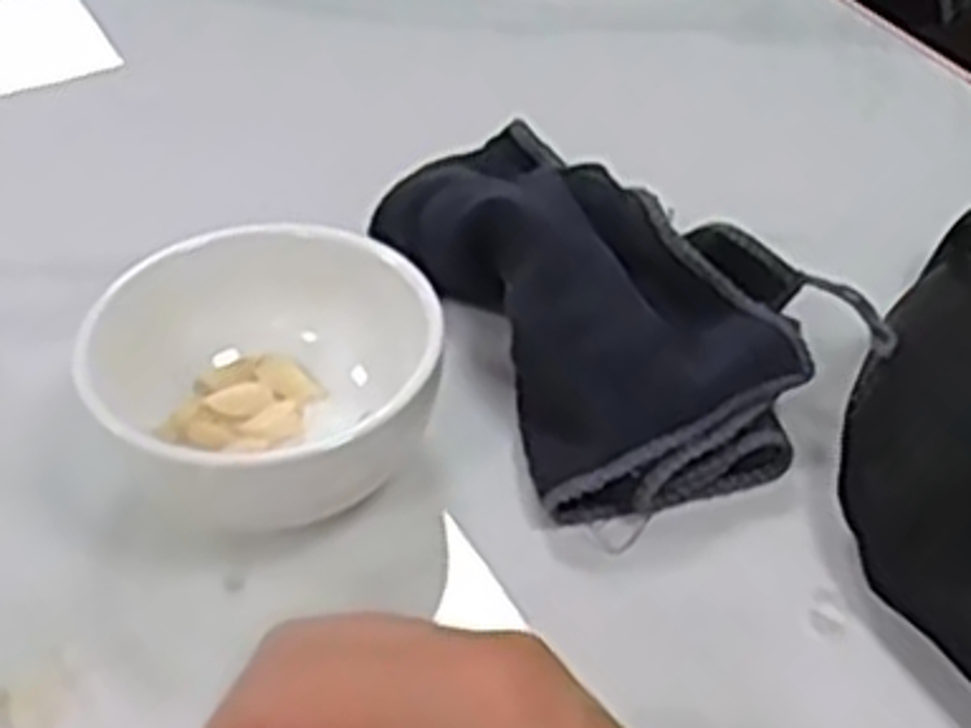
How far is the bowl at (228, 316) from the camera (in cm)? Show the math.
Edge pixels: (72, 373), (442, 373)
Physical span ≈ 10.6 cm
Span in the image = 442 − 72 = 370 px
Focal length ≈ 1460 px
Depth = focal length × physical span ÷ span in the image = 1460 × 10.6 ÷ 370 = 41.8 cm
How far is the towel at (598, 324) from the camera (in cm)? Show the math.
Edge pixels: (517, 121), (750, 489)
Physical span ≈ 13.9 cm
Span in the image = √((750 − 517)² + (489 − 121)²) = 436 px
Depth = focal length × physical span ÷ span in the image = 1460 × 13.9 ÷ 436 = 46.5 cm
